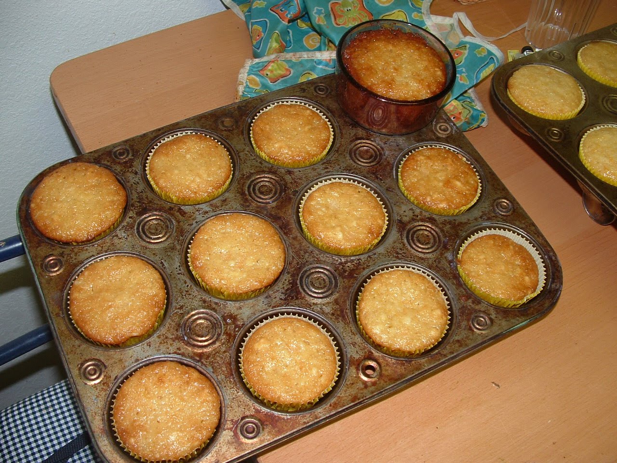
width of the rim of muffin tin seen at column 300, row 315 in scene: 3 in
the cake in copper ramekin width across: 4 in
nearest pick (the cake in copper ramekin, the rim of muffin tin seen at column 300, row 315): The rim of muffin tin
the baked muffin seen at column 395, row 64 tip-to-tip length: 3 in
